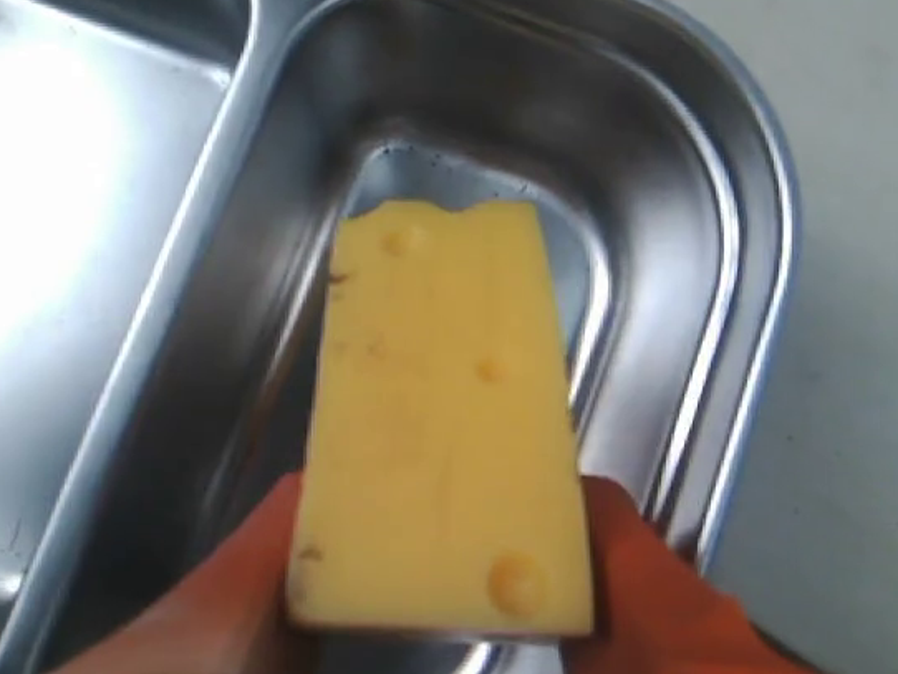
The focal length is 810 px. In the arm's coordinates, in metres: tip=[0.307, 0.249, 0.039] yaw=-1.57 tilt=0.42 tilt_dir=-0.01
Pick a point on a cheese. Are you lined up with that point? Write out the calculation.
Cheese: at (443, 419)
Going straight down, the gripper lands at: (449, 562)
Gap right in the image ≈ -0.001 m
Gap up in the image ≈ 0.021 m
Image right, in the arm's axes = (cos(yaw), sin(yaw)) = (cos(-1.57), sin(-1.57)) = (0.001, -1.000)
Image up, in the arm's axes = (-sin(yaw), cos(yaw)) = (1.000, 0.001)
Move = gap right · image right + gap up · image up = -0.001 · (0.001, -1.000) + 0.021 · (1.000, 0.001) = (0.021, 0.001) m
Goal = tip + move = (0.307, 0.249) + (0.021, 0.001) = (0.328, 0.250) m
Length of the move = √(0.021² + 0.001²) = 0.021 m
Lined up (within 0.02 m)? 0.021 ≥ 0.02, so no
